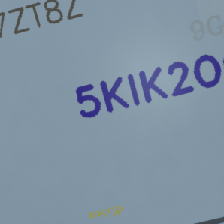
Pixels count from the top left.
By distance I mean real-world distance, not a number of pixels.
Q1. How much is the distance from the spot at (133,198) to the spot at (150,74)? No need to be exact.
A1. ~51 millimeters.

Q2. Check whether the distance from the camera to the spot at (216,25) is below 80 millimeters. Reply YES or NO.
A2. NO.

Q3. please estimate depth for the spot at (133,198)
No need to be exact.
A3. ~170 millimeters.

